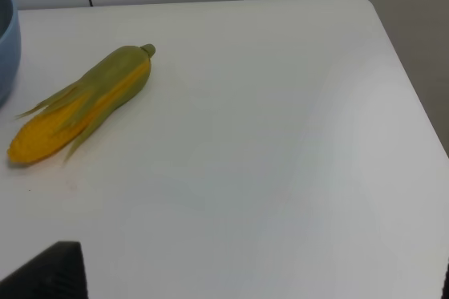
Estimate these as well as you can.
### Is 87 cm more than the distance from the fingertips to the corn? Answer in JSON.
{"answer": true}

